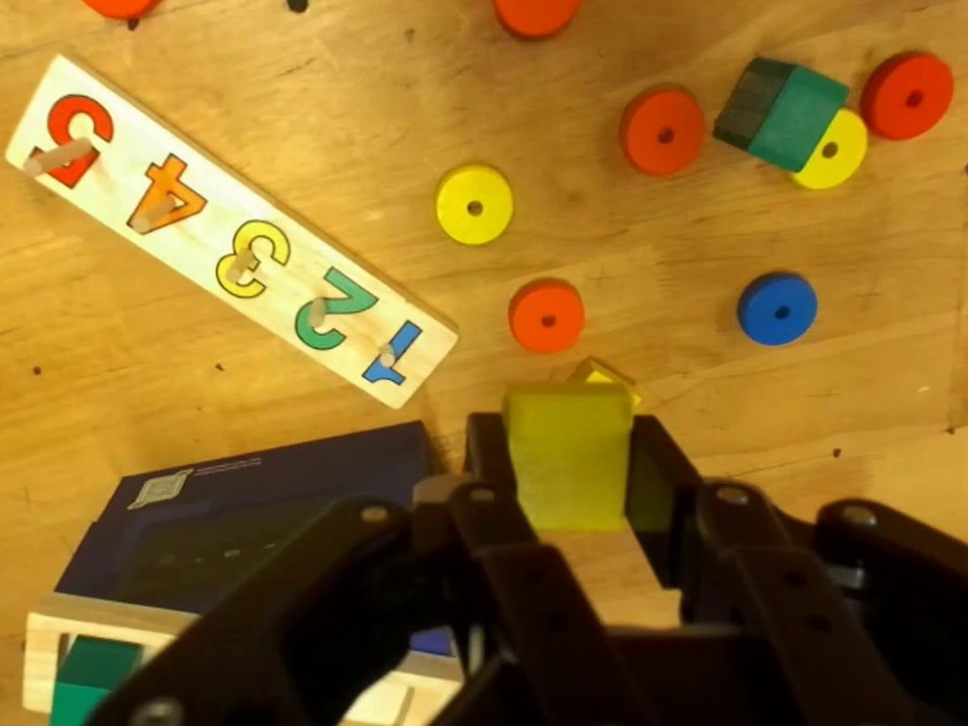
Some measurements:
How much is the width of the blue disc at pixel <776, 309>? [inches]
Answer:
1.6 inches, roughly.
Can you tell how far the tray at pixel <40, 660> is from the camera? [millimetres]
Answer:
It's about 285 millimetres away.
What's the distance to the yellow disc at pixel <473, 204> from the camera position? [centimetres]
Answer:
35.0 centimetres, roughly.
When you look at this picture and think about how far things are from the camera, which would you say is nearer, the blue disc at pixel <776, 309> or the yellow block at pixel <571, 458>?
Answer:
The yellow block, I think.
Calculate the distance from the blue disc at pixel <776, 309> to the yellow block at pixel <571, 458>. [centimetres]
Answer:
I get 26.3 centimetres.
